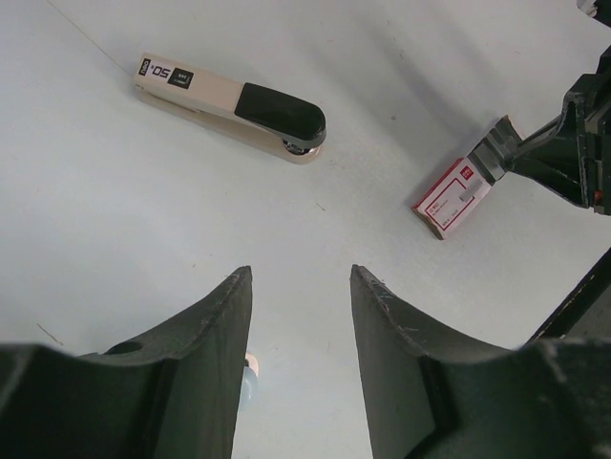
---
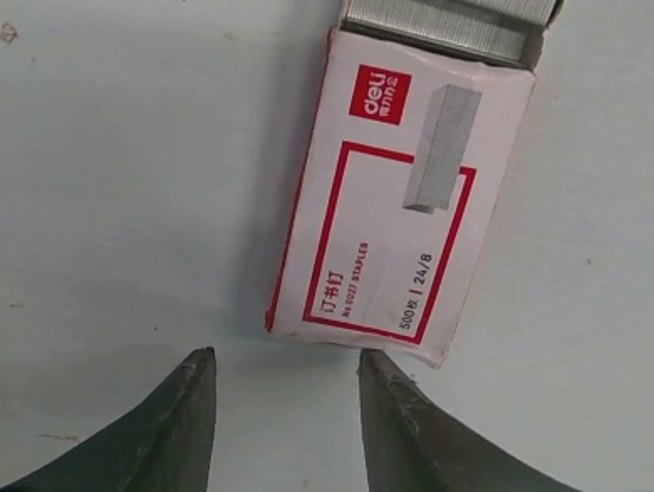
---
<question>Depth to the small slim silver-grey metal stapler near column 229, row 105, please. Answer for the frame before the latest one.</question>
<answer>260 mm.</answer>
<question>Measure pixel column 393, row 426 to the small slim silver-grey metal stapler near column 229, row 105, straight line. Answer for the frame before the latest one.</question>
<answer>234 mm.</answer>
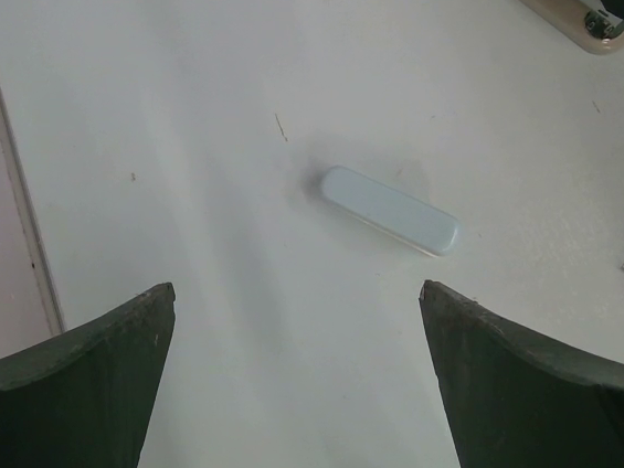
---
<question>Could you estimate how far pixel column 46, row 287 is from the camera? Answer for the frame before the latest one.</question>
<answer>157 mm.</answer>
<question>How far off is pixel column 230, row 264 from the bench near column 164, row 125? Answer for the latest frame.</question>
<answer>133 mm.</answer>
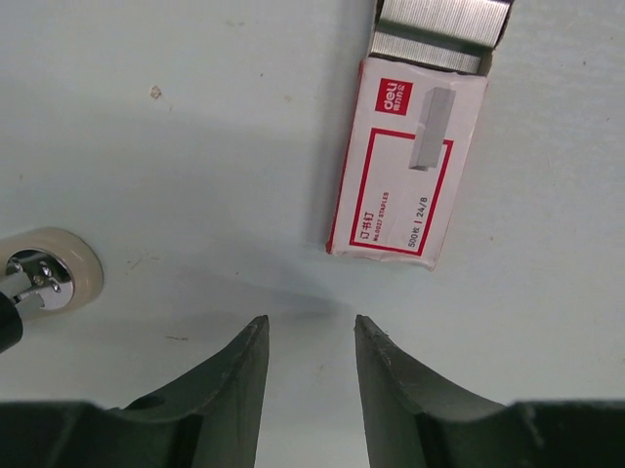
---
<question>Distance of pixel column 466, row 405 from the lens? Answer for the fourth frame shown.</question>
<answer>67 mm.</answer>
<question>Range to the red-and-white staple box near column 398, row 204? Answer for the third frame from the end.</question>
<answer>130 mm.</answer>
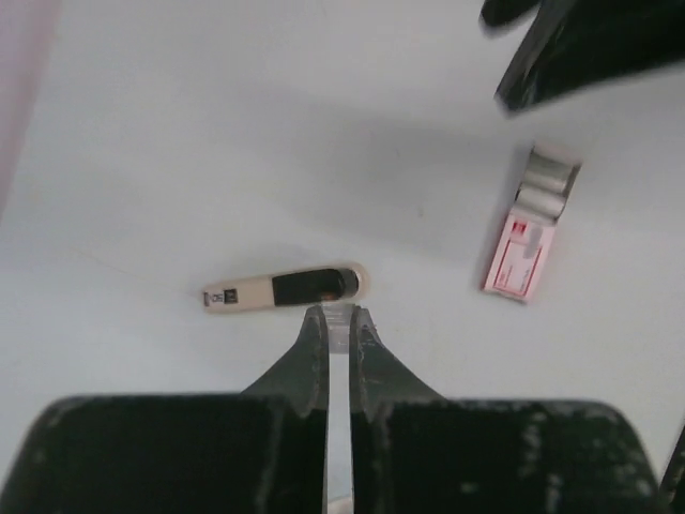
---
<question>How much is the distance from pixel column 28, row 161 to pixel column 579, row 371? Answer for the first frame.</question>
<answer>346 mm.</answer>
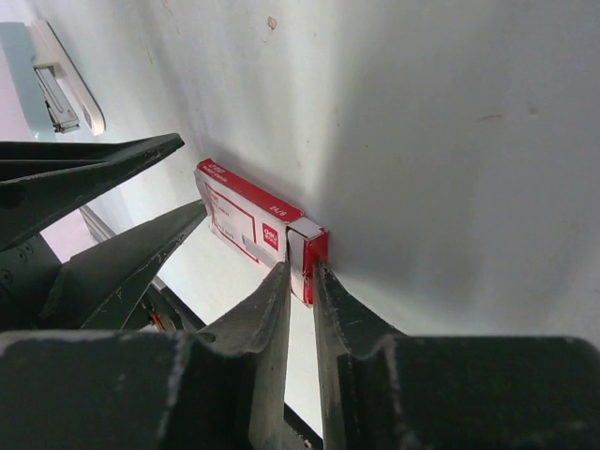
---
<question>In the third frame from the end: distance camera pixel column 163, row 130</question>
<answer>134 mm.</answer>
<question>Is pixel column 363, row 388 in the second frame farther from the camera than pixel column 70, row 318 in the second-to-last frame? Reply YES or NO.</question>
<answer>NO.</answer>
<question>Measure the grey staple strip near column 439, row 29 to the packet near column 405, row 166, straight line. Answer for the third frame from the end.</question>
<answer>39 mm.</answer>
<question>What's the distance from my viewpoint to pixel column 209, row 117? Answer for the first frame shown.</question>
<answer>297 mm.</answer>
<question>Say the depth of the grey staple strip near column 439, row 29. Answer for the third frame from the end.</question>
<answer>106 mm.</answer>
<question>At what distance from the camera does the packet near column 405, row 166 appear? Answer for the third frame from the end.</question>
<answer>121 mm.</answer>
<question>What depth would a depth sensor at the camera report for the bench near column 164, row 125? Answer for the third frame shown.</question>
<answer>364 mm.</answer>
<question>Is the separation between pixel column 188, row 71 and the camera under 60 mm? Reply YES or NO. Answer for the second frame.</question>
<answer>NO.</answer>
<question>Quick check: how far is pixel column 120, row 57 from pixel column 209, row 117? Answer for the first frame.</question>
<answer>82 mm.</answer>
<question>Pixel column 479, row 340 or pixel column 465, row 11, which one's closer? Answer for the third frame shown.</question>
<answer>Pixel column 479, row 340.</answer>
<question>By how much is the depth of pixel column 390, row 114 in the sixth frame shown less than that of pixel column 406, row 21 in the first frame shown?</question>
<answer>235 mm.</answer>
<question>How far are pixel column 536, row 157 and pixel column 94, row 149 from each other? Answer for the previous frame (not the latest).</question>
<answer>428 mm.</answer>
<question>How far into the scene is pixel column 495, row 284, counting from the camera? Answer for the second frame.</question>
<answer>150 mm.</answer>
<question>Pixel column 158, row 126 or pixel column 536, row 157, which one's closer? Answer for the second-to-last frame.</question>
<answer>Pixel column 536, row 157.</answer>
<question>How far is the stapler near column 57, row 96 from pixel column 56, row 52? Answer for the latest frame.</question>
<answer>38 mm.</answer>
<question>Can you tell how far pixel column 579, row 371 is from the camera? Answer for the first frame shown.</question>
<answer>33 mm.</answer>
